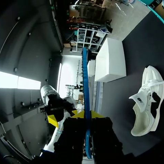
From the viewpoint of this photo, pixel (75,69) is 4700 millimeters away.
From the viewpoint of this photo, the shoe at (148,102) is 148 millimeters away.
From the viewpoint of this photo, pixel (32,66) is 2763 millimeters away.
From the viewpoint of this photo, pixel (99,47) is 3759 millimeters away.
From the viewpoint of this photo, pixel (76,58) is 4775 millimeters away.
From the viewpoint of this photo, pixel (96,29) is 2527 millimeters away.
